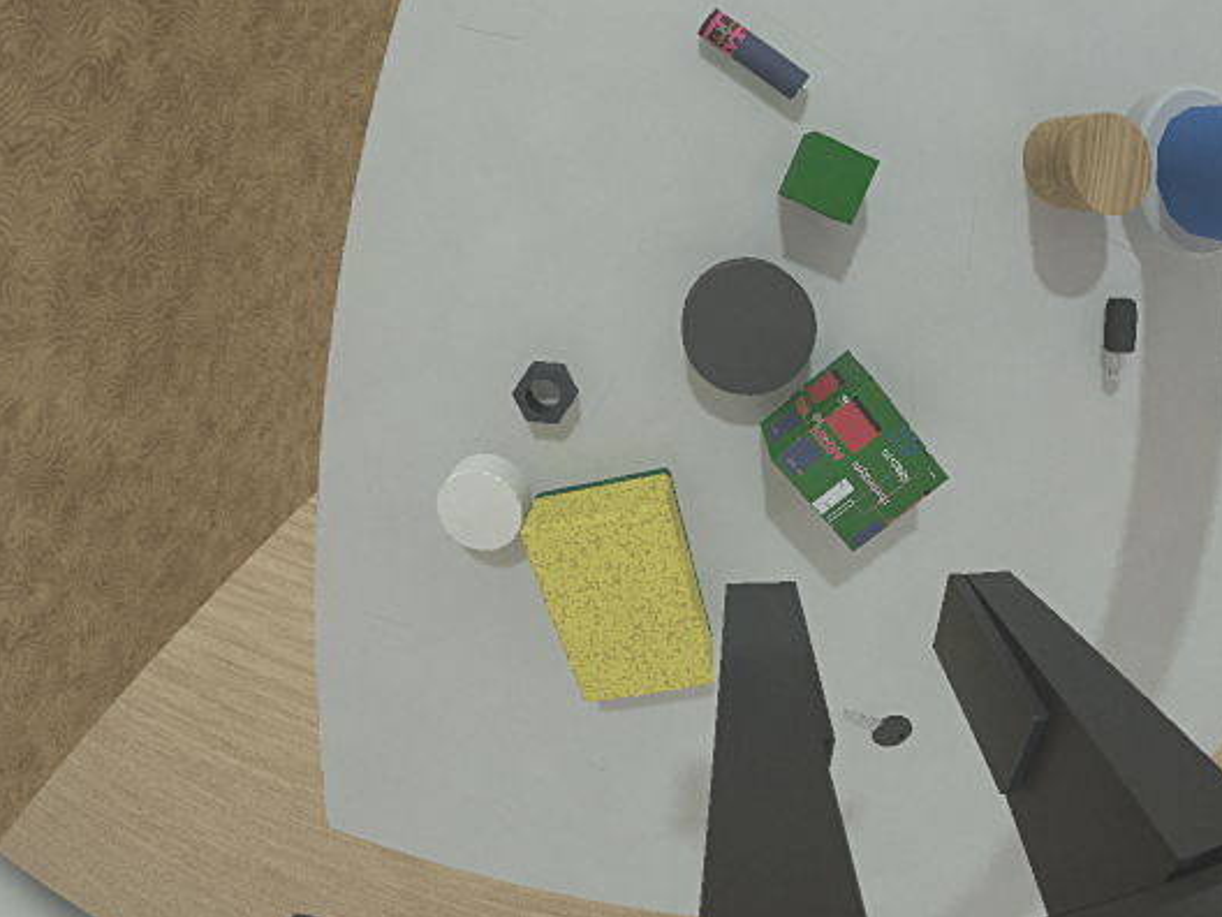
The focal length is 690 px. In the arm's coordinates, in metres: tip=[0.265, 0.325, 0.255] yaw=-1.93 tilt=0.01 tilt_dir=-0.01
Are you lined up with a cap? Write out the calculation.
Cap: at (748, 327)
Where the gripper would land: (744, 316)
Offset right in the picture ≈ 0.002 m
Offset up in the picture ≈ -0.005 m
Picture right, in the arm's axes = (cos(yaw), sin(yaw)) = (cos(-1.93), sin(-1.93)) = (-0.352, -0.936)
Picture up, in the arm's axes = (-sin(yaw), cos(yaw)) = (0.936, -0.352)
Move = offset right × picture right + offset up × picture up = 0.002 × (-0.352, -0.936) + (-0.005) × (0.936, -0.352) = (-0.005, 0.000) m
Goal = tip + move = (0.265, 0.325) + (-0.005, 0.000) = (0.260, 0.325) m
Distance to move = √((-0.005)² + 0.000²) = 0.005 m
Lined up (within 0.02 m)? 0.005 < 0.02, so yes
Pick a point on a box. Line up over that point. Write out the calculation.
Box: at (850, 452)
Where the gripper would land: (744, 316)
Offset right in the picture ≈ 0.044 m
Offset up in the picture ≈ -0.051 m
Picture right, in the arm's axes = (cos(yaw), sin(yaw)) = (cos(-1.93), sin(-1.93)) = (-0.352, -0.936)
Picture up, in the arm's axes = (-sin(yaw), cos(yaw)) = (0.936, -0.352)
Move = offset right × picture right + offset up × picture up = 0.044 × (-0.352, -0.936) + (-0.051) × (0.936, -0.352) = (-0.063, -0.023) m
Goal = tip + move = (0.265, 0.325) + (-0.063, -0.023) = (0.202, 0.302) m
Distance to move = √((-0.063)² + (-0.023)²) = 0.067 m
Lined up before moving (within 0.02 m)? 0.067 ≥ 0.02, so no
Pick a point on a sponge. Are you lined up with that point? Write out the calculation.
Sponge: at (621, 584)
Where the gripper would land: (744, 316)
Offset right in the picture ≈ -0.054 m
Offset up in the picture ≈ -0.120 m
Picture right, in the arm's axes = (cos(yaw), sin(yaw)) = (cos(-1.93), sin(-1.93)) = (-0.352, -0.936)
Picture up, in the arm's axes = (-sin(yaw), cos(yaw)) = (0.936, -0.352)
Move = offset right × picture right + offset up × picture up = -0.054 × (-0.352, -0.936) + (-0.120) × (0.936, -0.352) = (-0.093, 0.093) m
Goal = tip + move = (0.265, 0.325) + (-0.093, 0.093) = (0.172, 0.418) m
Distance to move = √((-0.093)² + 0.093²) = 0.132 m
Lined up (within 0.02 m)? 0.132 ≥ 0.02, so no
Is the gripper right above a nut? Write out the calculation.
Nut: at (538, 408)
Where the gripper would land: (744, 316)
Offset right in the picture ≈ -0.094 m
Offset up in the picture ≈ -0.045 m
Picture right, in the arm's axes = (cos(yaw), sin(yaw)) = (cos(-1.93), sin(-1.93)) = (-0.352, -0.936)
Picture up, in the arm's axes = (-sin(yaw), cos(yaw)) = (0.936, -0.352)
Move = offset right × picture right + offset up × picture up = -0.094 × (-0.352, -0.936) + (-0.045) × (0.936, -0.352) = (-0.009, 0.104) m
Goal = tip + move = (0.265, 0.325) + (-0.009, 0.104) = (0.256, 0.429) m
Distance to move = √((-0.009)² + 0.104²) = 0.104 m
Lined up (within 0.02 m)? 0.104 ≥ 0.02, so no
